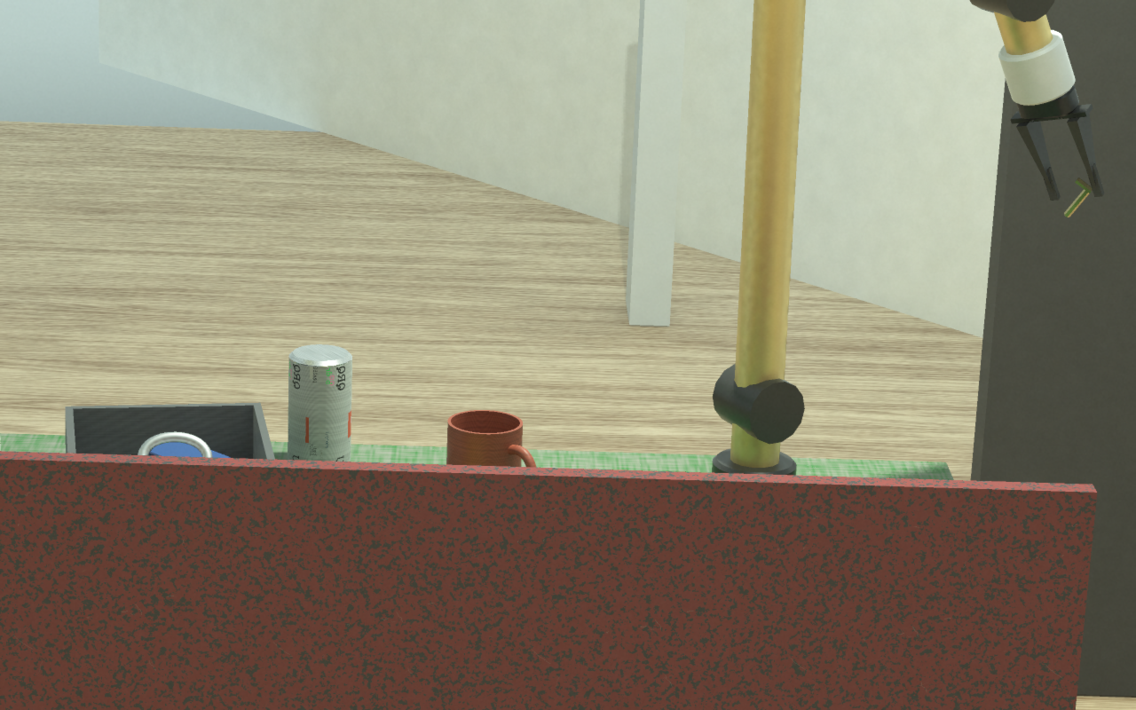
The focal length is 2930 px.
Q: If I'm looking through this camera, how far away is the can @ <319, 403>, in m? Just the number.
A: 3.03
Q: If I'm looking through this camera, how far away is the hex key @ <1080, 197>, in m? Just the number.
A: 3.15
Q: If I'm looking through this camera, how far away is the spot at <991, 590>, in m? Just the number.
A: 2.48
Q: If I'm looking through this camera, how far away is the spot at <731, 448>, in m? Just the number.
A: 3.04
